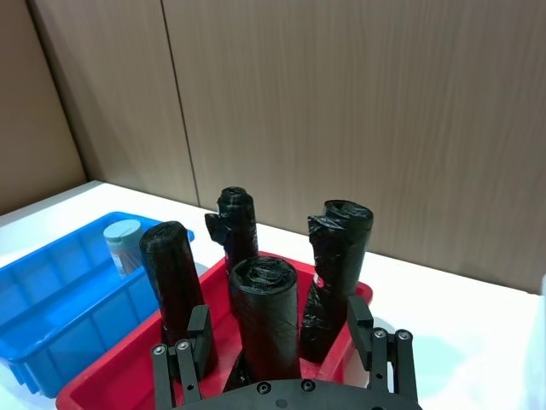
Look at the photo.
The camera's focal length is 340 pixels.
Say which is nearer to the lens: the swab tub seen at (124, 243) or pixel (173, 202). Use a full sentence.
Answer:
Looking at the swab tub seen at (124, 243) and pixel (173, 202), the camera sits closer to the swab tub seen at (124, 243).
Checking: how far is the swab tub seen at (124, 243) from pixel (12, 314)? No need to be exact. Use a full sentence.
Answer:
The segment joining the swab tub seen at (124, 243) and pixel (12, 314) has a length of 162 millimeters.
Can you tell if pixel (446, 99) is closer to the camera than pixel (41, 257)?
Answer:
yes
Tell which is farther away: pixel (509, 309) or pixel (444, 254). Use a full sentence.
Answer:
Between pixel (509, 309) and pixel (444, 254), the object deeper in the scene is pixel (444, 254).
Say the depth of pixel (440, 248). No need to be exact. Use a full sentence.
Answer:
The estimated depth of pixel (440, 248) from the camera is 461 millimeters.
